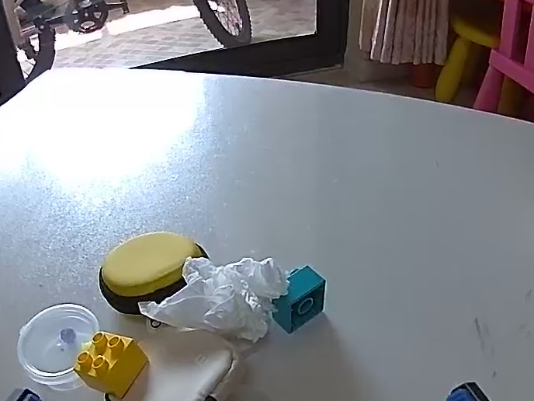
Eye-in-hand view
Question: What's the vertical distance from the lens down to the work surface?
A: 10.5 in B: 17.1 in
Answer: A

